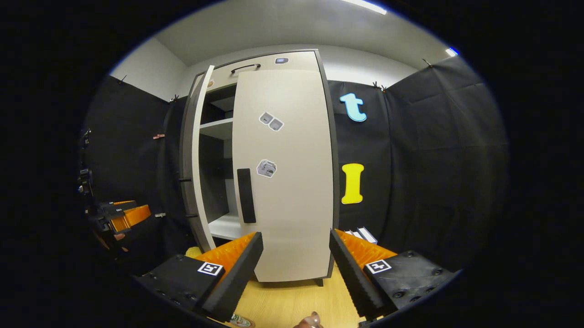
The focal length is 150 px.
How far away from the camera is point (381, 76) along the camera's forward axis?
1.071 m

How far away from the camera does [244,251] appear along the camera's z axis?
0.100 meters

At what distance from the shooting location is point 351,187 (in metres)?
1.035

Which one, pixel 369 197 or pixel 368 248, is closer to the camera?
pixel 368 248

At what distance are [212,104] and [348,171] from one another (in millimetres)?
998

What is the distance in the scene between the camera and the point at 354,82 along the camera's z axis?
103.6cm

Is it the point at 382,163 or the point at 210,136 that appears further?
the point at 382,163

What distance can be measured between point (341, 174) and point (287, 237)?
774mm

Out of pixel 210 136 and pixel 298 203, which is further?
pixel 210 136

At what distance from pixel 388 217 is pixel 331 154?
43.10 inches

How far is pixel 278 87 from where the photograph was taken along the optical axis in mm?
364

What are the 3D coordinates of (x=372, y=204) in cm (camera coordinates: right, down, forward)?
(64.9, 34.3, 103.9)

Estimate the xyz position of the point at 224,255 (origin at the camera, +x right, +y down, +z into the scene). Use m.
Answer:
(-0.055, 0.080, 0.087)

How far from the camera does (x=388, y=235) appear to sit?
95.6 centimetres

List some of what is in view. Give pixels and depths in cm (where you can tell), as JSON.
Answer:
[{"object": "wooden worktop", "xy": [292, 302]}, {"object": "shelves", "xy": [219, 130], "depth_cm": 51.8}]

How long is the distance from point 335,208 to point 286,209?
0.453 ft

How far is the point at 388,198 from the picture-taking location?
40.47 inches

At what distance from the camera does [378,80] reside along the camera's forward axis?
41.54 inches
